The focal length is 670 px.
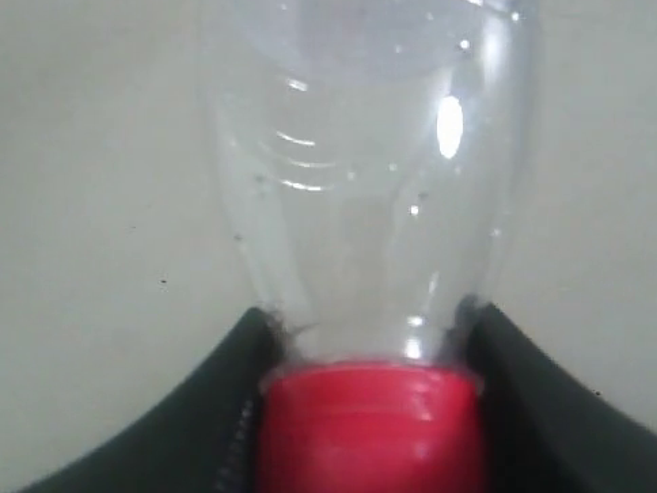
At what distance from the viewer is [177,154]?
1.101 feet

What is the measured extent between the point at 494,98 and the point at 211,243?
157 millimetres

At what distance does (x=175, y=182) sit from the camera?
1.114ft

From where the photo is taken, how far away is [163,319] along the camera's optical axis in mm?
362

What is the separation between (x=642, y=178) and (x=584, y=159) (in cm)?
2.5

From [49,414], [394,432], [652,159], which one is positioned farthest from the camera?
[49,414]

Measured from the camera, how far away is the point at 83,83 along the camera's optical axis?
33.9cm

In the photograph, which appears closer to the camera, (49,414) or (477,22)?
(477,22)

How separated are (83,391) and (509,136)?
0.895 ft

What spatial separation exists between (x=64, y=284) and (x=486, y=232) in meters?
0.229

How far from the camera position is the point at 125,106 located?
33.6 centimetres

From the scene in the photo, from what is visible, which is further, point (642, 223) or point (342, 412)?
point (642, 223)

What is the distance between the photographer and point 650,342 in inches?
11.68

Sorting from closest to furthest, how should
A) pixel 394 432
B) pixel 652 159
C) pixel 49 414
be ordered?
1. pixel 394 432
2. pixel 652 159
3. pixel 49 414

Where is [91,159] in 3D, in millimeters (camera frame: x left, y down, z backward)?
(121, -45, -349)

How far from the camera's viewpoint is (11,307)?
0.388 meters

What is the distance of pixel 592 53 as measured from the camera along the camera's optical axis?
271mm

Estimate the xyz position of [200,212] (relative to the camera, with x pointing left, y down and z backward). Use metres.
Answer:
(0.065, -0.017, -0.340)

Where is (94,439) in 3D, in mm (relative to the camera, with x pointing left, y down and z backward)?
(134, 110, -397)

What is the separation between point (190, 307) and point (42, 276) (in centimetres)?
8.8

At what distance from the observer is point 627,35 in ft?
0.874

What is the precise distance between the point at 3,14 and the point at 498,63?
24.5 cm
